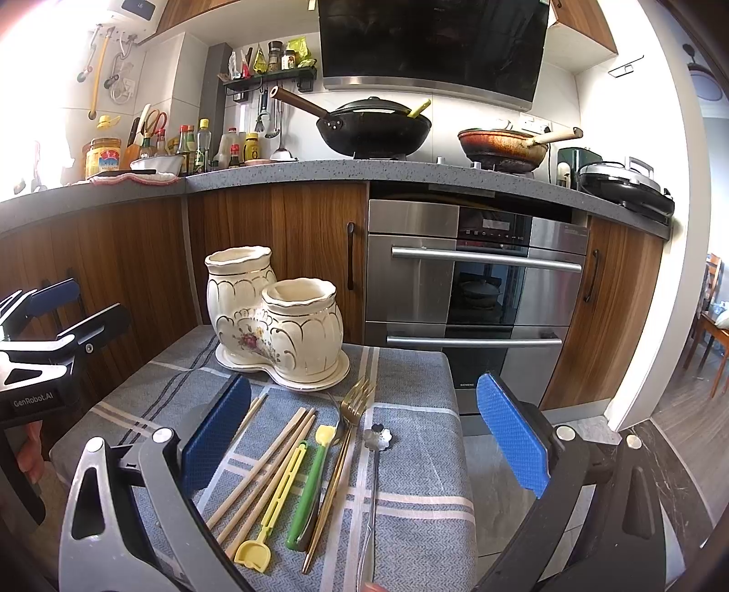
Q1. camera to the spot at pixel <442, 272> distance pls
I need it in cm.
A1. 62.5 centimetres

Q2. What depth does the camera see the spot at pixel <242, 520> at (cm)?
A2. 15.2 centimetres

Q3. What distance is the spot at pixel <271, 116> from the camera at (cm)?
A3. 96.1 centimetres

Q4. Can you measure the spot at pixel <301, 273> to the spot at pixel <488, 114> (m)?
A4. 1.049 metres

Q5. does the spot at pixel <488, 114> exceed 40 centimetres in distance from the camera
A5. yep

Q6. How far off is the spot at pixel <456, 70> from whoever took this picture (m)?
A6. 0.792 metres

